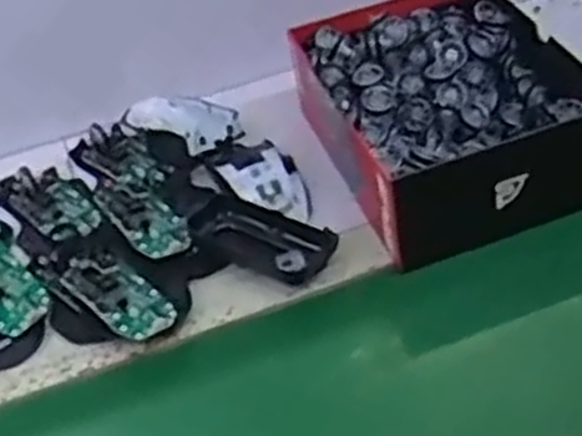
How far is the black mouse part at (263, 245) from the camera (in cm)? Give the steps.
Edges: (193, 216), (327, 263)
Actual span ≈ 10.8 cm
Span in pixels = √((327 - 193)² + (263 - 216)²) = 142 px
Focal length ≈ 910 px
Distance from the camera = focal length × actual span / span in pixels = 910 × 10.8 / 142 = 69.2 cm
